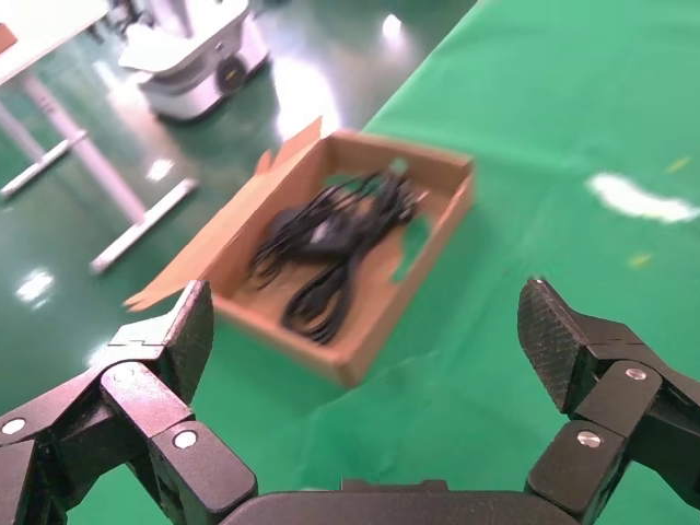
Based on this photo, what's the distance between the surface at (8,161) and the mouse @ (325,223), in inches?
About 106.0 inches.

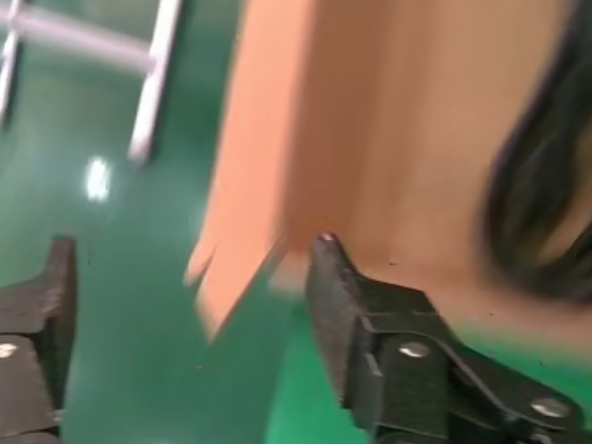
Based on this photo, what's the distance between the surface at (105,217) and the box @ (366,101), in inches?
About 67.3 inches.

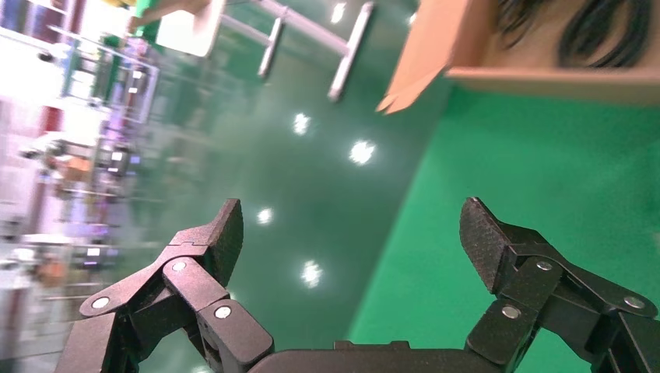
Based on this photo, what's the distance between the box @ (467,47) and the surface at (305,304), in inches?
About 66.7 inches.

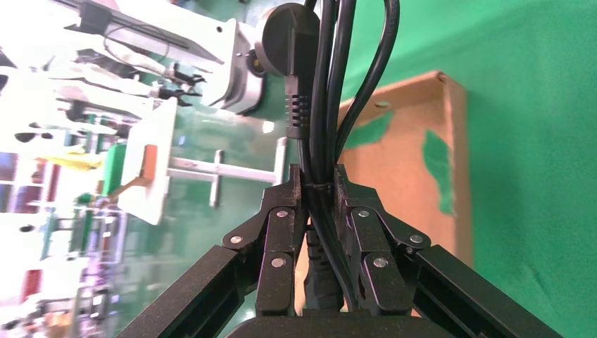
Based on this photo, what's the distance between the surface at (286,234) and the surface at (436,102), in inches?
About 10.5 inches.

